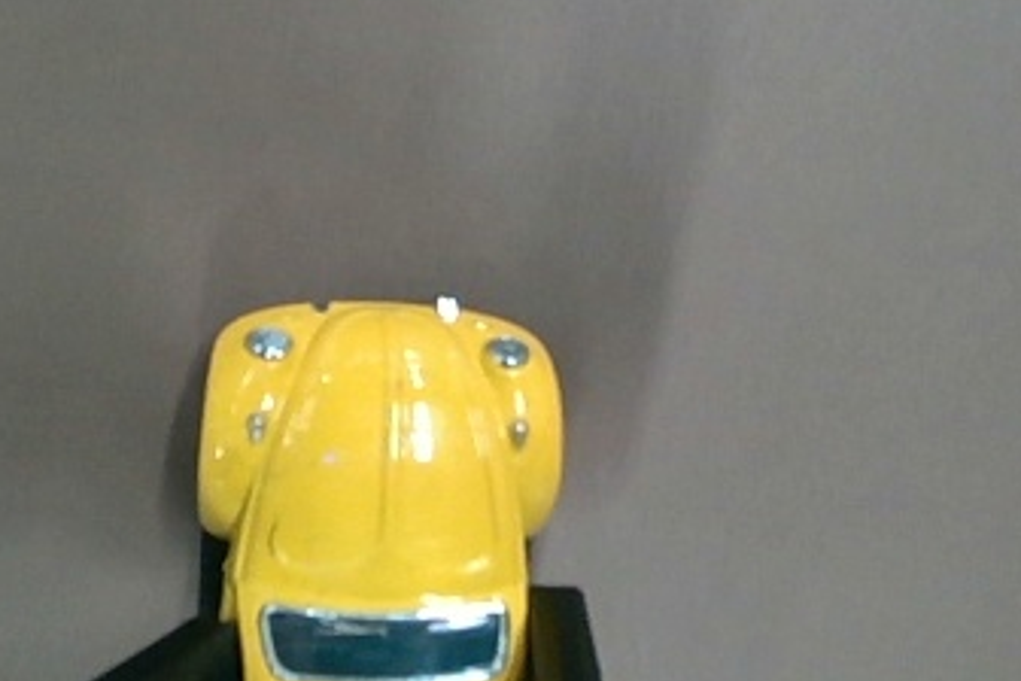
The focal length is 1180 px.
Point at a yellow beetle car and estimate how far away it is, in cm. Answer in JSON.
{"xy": [384, 439], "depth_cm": 13.8}
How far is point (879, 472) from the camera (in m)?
0.180
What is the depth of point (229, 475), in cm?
14.2
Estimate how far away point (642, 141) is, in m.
0.173
